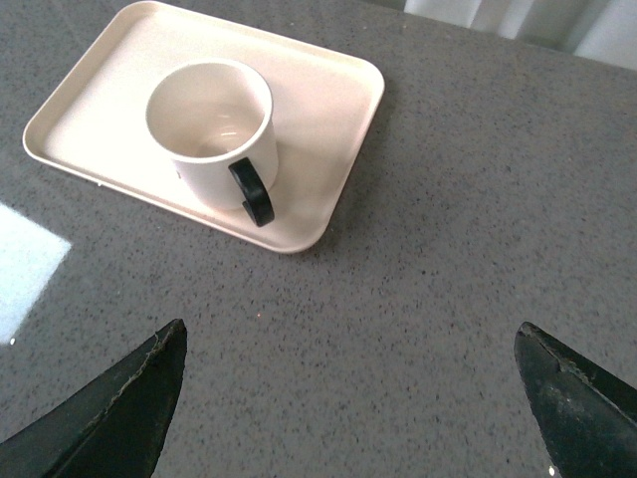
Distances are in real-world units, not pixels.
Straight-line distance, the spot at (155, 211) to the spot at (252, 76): 14.6cm.
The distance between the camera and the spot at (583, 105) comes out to 39.5cm.
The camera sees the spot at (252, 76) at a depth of 29.4cm.
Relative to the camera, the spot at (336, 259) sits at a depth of 33.2cm.
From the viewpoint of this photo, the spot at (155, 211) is 34.9cm away.
